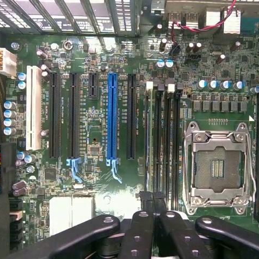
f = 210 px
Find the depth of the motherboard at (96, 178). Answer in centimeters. 23.3 centimeters.
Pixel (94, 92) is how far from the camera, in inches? 8.8 inches.
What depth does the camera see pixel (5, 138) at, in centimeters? 23.5 centimeters.
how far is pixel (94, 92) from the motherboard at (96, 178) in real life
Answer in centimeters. 9.3 centimeters.
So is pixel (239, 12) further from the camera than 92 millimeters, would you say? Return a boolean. True
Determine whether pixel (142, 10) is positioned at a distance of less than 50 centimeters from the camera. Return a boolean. True
